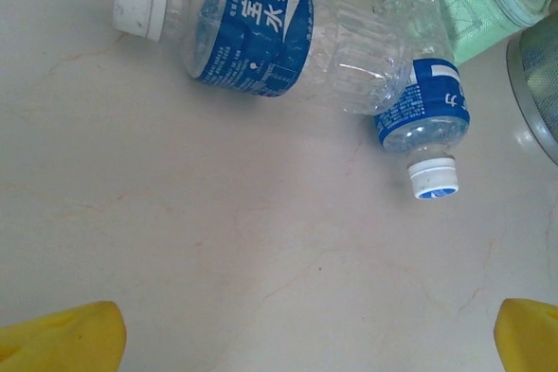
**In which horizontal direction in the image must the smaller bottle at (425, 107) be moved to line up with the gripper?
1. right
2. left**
2. left

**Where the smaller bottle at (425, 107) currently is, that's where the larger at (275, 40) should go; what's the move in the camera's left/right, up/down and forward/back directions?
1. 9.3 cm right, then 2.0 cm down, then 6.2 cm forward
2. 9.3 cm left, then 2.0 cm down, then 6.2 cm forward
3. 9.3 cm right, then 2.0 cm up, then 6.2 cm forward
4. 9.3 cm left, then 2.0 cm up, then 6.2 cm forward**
1. 9.3 cm right, then 2.0 cm down, then 6.2 cm forward

